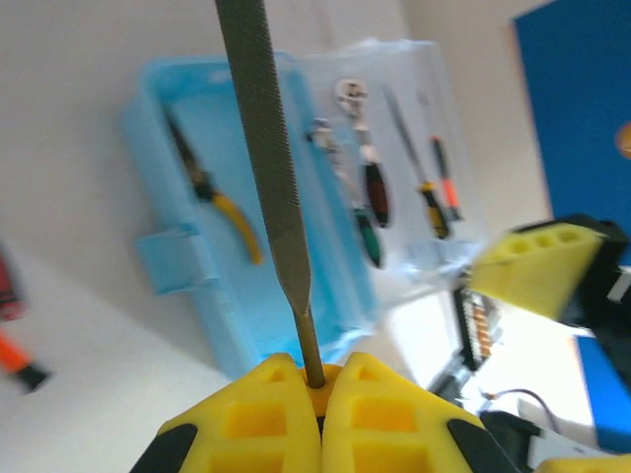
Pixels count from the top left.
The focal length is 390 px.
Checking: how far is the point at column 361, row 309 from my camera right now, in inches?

13.1 in.

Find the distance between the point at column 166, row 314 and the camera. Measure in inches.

12.2 in.

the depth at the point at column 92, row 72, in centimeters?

29.0 cm.

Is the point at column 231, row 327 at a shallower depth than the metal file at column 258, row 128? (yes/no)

No.

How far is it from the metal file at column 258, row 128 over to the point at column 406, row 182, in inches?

13.0 in.

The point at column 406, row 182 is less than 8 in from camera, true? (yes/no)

No.

